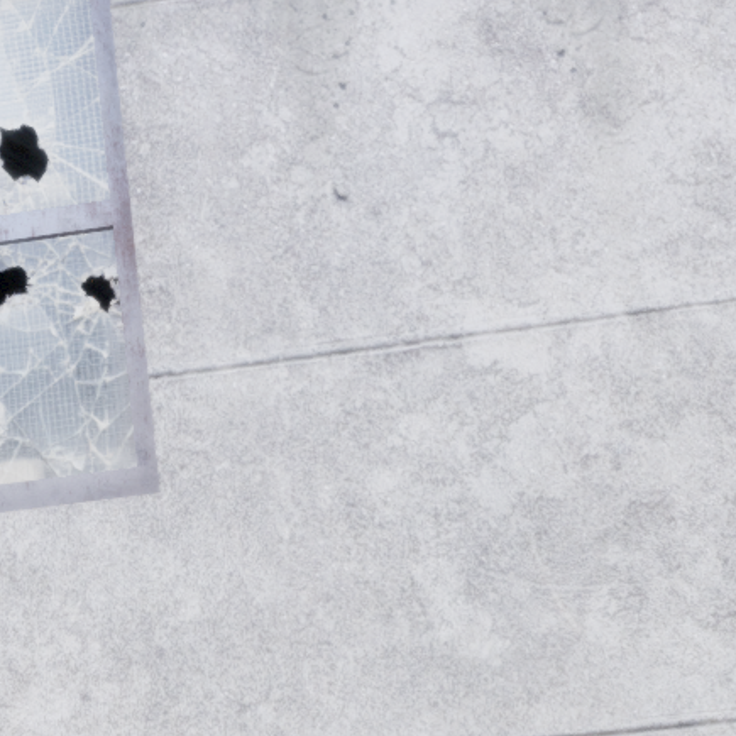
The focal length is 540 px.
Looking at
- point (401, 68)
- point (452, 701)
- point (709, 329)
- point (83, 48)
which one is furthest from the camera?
point (83, 48)

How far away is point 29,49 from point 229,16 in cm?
314

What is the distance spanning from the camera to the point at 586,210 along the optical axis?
1928 mm

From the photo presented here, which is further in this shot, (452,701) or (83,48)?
(83,48)

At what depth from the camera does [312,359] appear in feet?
6.22

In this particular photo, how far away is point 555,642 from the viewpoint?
1758mm

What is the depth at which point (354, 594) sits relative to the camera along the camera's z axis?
1795mm

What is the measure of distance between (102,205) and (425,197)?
1.20m

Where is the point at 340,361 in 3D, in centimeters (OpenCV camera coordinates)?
(-10, -2, 189)

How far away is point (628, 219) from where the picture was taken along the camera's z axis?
6.30 ft

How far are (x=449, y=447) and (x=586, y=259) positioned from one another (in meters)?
0.80

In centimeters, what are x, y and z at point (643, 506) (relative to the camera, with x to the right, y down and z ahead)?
(92, 47, 180)

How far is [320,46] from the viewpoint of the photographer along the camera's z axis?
79.9 inches

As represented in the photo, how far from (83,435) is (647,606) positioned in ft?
47.4

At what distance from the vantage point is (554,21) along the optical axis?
2.01 m

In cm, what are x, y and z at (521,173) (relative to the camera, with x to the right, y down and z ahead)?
(54, -67, 195)

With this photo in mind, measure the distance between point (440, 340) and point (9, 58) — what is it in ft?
14.5

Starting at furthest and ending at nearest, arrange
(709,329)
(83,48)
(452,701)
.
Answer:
(83,48)
(709,329)
(452,701)

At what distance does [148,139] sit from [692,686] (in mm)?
2654

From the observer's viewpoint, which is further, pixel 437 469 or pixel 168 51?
pixel 168 51

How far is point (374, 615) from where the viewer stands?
1785mm

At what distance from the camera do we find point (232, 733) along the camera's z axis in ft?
5.74
